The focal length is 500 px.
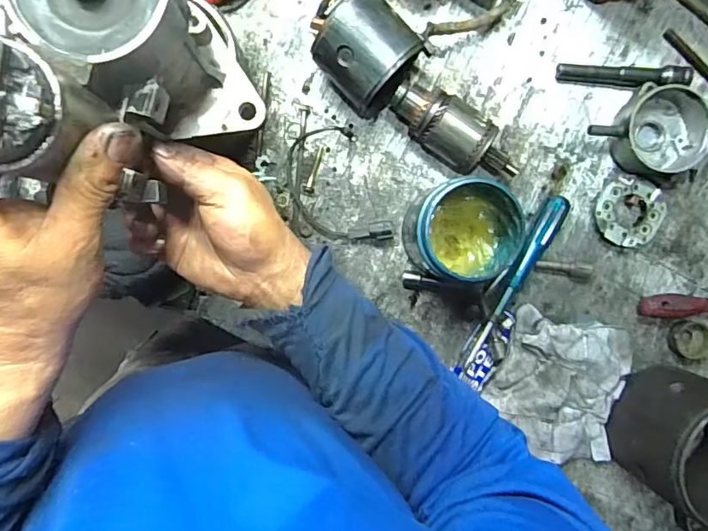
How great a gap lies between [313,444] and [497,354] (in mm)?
248

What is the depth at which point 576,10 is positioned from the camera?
20.46 inches

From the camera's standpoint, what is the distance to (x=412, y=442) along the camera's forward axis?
0.36 metres

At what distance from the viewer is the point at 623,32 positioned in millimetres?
527

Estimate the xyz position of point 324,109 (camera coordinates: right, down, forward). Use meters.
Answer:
(-0.031, -0.156, 0.510)

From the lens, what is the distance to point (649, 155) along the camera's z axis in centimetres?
53.3

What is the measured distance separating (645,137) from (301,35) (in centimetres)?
36.7

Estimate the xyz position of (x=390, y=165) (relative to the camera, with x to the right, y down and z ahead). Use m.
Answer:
(0.036, -0.101, 0.518)

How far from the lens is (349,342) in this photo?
363mm

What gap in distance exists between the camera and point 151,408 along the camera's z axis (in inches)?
12.92

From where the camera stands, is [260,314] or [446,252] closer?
[260,314]

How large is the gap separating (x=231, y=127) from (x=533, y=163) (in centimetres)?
32.0

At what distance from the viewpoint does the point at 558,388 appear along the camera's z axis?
522mm

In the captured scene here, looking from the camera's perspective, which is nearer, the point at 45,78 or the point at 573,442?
the point at 45,78

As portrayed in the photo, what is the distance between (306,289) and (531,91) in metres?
0.34

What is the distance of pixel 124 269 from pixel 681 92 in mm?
578

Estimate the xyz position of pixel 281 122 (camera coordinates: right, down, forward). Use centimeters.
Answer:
(-7.4, -14.3, 50.9)

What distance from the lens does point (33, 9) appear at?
24.9cm

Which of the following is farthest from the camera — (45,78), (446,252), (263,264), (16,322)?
(446,252)

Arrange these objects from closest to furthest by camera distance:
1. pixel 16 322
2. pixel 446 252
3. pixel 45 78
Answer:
pixel 45 78 < pixel 16 322 < pixel 446 252

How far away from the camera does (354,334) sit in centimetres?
36.4

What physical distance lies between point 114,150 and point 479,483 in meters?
0.30
